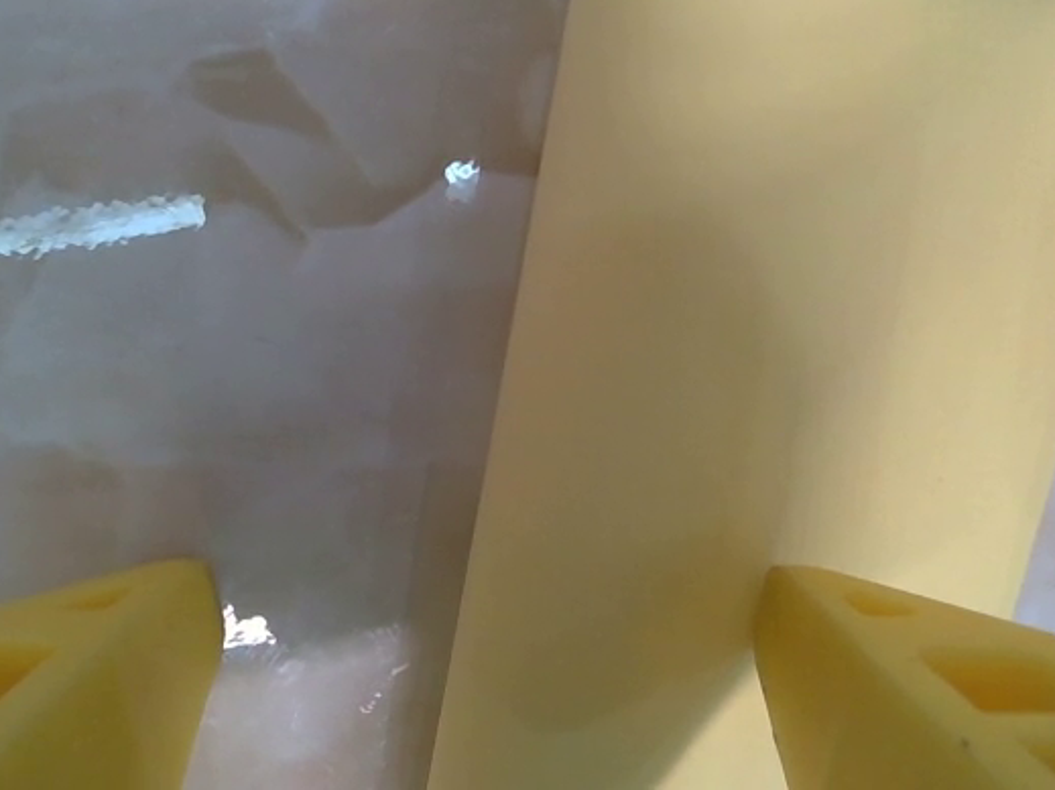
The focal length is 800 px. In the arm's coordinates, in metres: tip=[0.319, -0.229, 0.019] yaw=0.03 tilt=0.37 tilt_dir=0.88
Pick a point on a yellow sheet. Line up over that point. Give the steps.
Yellow sheet: pixel (838, 189)
Going straight down, the gripper lands at: (478, 585)
Gap right in the image ≈ 0.042 m
Gap up in the image ≈ 0.048 m
Image right, in the arm's axes = (cos(yaw), sin(yaw)) = (cos(0.03), sin(0.03)) = (1.000, 0.030)
Image up, in the arm's axes = (-sin(yaw), cos(yaw)) = (-0.030, 1.000)
Move = gap right × image right + gap up × image up = 0.042 × (1.000, 0.030) + 0.048 × (-0.030, 1.000) = (0.041, 0.049) m
New position = tip + move = (0.319, -0.229) + (0.041, 0.049) = (0.360, -0.180) m
Distance to move = √(0.041² + 0.049²) = 0.064 m
Lined up to begin with (within 0.02 m)? 0.064 ≥ 0.02, so no
